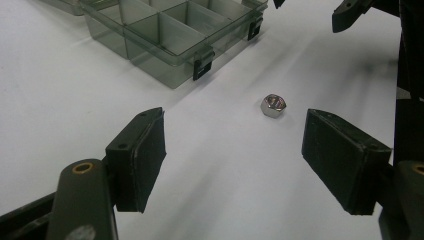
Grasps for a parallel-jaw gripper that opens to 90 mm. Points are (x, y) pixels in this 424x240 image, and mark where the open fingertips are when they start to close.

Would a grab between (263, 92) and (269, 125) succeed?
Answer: Yes

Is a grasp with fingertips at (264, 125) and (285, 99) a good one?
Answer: Yes

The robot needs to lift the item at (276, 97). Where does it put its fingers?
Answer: [[251, 98], [292, 119]]

